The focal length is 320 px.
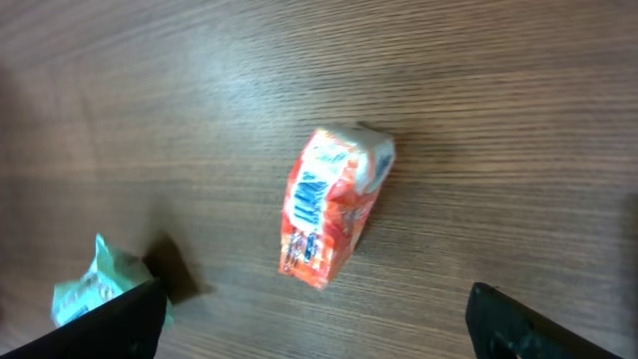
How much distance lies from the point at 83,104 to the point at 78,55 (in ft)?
0.128

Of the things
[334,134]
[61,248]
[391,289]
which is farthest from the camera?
[61,248]

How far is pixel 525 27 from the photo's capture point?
13.9 centimetres

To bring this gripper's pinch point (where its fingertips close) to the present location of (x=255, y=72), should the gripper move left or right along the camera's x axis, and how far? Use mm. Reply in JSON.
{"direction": "left", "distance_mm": 37}

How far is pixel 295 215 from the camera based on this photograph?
0.144 m

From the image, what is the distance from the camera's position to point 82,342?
0.063m

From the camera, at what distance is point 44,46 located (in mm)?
279

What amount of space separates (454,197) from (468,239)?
0.075ft

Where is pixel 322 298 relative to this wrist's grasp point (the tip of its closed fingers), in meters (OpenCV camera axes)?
(0.004, 0.042, 0.113)

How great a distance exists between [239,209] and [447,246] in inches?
5.22

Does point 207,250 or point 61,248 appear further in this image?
point 61,248

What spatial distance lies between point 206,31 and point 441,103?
152mm

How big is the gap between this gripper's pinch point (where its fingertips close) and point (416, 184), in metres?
0.098

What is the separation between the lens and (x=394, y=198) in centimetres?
17.6

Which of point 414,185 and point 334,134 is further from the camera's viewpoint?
point 414,185

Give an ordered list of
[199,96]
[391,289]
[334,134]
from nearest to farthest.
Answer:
[334,134], [391,289], [199,96]

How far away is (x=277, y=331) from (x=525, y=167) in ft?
0.610

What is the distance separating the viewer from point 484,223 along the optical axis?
6.30 inches

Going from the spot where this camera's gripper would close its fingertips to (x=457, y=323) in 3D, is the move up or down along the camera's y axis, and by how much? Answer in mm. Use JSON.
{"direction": "down", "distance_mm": 44}

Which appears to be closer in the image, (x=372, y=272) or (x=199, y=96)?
(x=372, y=272)

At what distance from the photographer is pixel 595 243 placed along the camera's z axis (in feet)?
0.469

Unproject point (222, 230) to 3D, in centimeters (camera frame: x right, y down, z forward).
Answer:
(-6.7, 3.8, 23.2)

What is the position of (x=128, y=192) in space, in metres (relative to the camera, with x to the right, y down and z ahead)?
(-0.156, 0.012, 0.267)

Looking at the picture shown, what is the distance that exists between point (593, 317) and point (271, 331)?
18.5 centimetres

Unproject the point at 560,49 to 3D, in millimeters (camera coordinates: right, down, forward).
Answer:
(104, -55, 136)

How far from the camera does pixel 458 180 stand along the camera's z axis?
6.36 inches

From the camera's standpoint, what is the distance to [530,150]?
147mm
